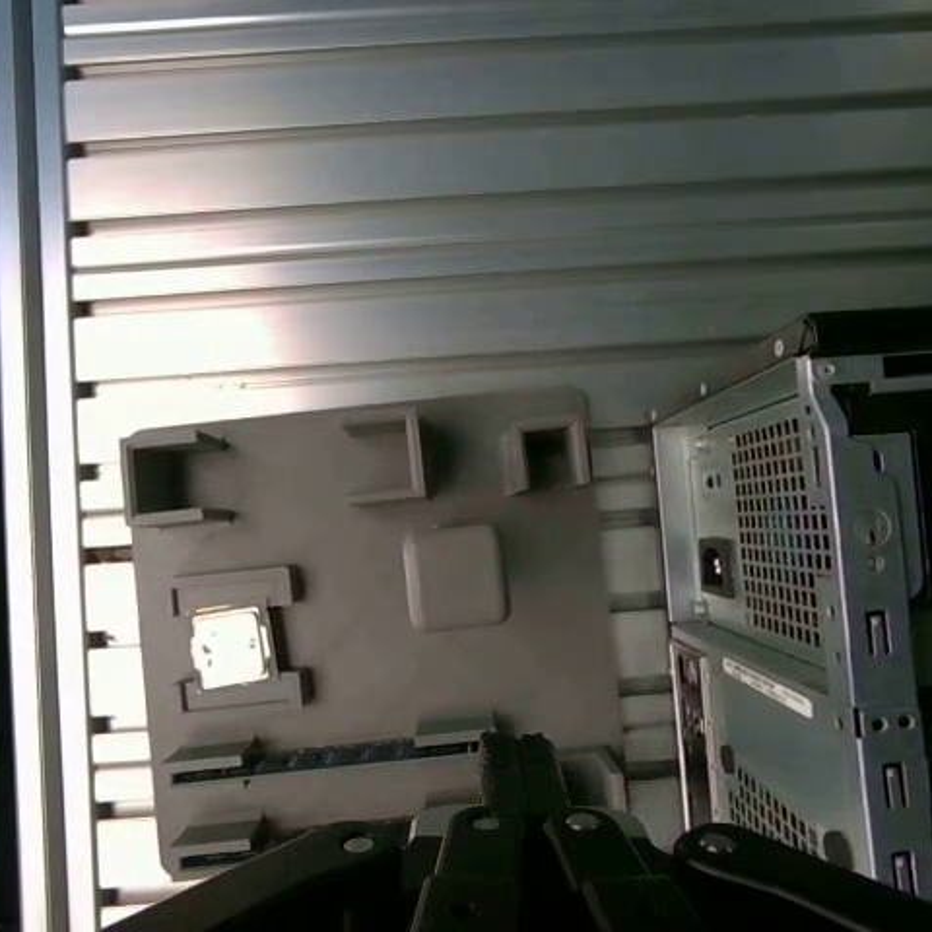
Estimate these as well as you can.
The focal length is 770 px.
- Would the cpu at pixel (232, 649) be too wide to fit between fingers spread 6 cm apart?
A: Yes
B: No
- B: No
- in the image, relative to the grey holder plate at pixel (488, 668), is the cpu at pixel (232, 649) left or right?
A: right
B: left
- B: left
